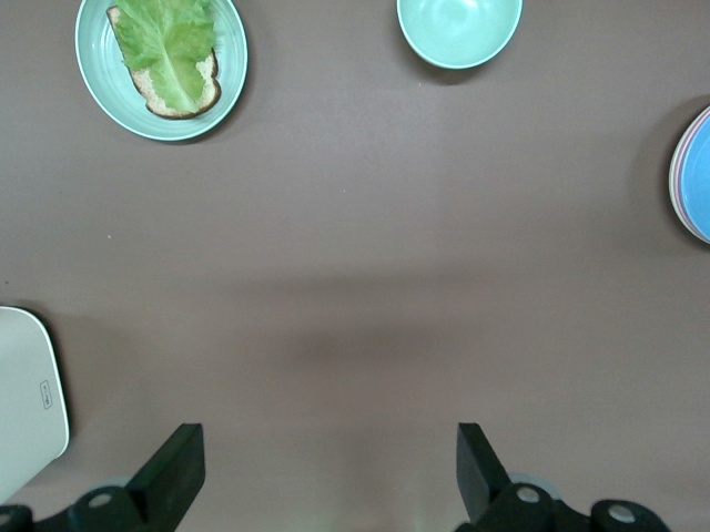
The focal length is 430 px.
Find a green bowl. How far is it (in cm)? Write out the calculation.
Pixel: (460, 28)
Edges: (404, 34), (513, 34)
Span in pixels = 513 - 404 = 109 px
Real span ~ 11.9 cm
Depth = focal length * real span / span in pixels = 430 * 11.9 / 109 = 46.9 cm
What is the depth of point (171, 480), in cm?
12.5
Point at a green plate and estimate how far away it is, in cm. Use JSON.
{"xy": [98, 74], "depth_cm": 51.1}
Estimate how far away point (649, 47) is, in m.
0.511
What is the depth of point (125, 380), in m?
0.608
